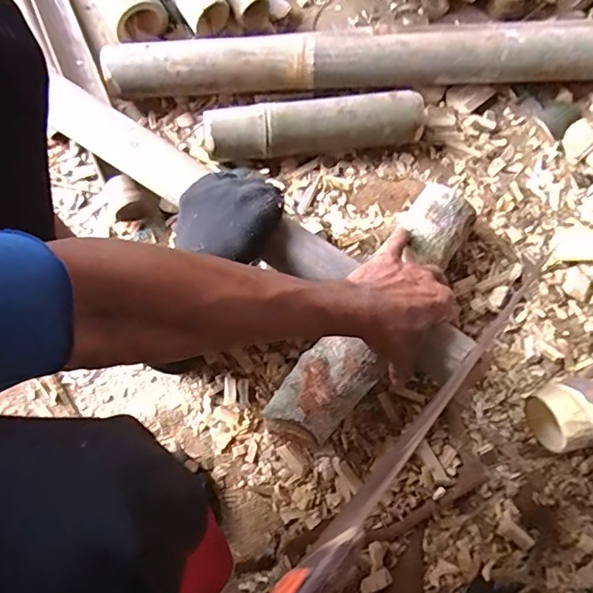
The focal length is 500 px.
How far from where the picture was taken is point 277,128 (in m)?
0.60

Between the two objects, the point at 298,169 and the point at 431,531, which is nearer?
the point at 431,531

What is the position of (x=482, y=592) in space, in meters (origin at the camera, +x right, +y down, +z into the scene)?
(0.202, 0.321, 0.529)

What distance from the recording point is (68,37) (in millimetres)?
666

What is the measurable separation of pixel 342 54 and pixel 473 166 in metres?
0.21

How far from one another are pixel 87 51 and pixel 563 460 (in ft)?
2.56

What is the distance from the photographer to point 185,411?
1.872 ft

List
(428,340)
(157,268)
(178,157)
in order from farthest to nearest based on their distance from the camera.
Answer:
1. (178,157)
2. (428,340)
3. (157,268)

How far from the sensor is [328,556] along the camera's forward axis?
1.052 ft

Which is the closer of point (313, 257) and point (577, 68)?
point (313, 257)

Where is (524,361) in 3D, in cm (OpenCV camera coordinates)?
(26.8, 7.8, 59.4)

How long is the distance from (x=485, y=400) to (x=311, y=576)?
1.157 ft

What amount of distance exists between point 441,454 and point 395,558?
0.411ft

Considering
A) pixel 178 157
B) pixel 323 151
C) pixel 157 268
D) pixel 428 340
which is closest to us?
pixel 157 268

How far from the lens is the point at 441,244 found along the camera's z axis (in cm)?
55.9

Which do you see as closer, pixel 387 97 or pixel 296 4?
pixel 387 97

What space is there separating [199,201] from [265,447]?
0.927 feet

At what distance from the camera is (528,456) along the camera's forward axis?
570 mm

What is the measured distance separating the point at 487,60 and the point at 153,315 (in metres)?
0.54

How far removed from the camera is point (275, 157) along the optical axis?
24.62 inches

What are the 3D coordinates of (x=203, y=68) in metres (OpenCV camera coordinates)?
(-0.113, -0.273, 0.616)

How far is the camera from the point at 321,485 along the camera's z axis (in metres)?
0.55

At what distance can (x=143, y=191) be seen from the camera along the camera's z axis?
0.59 m
